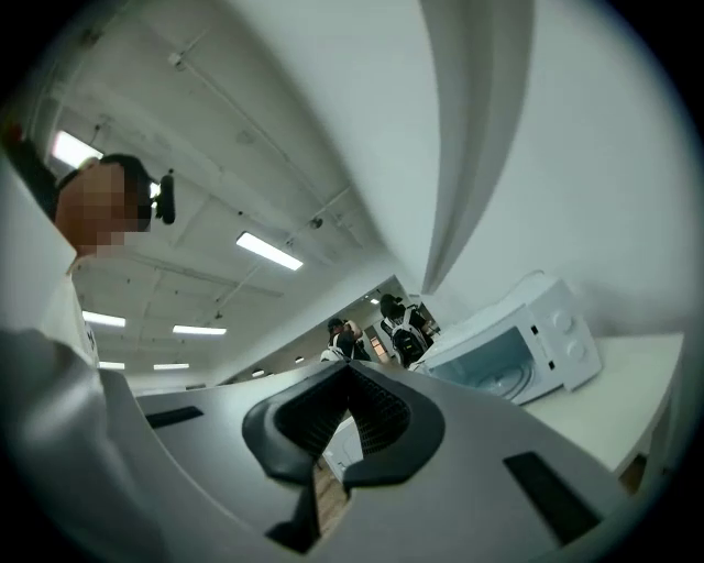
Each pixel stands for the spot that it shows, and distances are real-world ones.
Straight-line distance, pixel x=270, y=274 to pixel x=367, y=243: 2.4 m.
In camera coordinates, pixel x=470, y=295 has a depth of 1.3 m.
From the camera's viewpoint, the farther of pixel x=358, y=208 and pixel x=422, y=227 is pixel x=358, y=208.
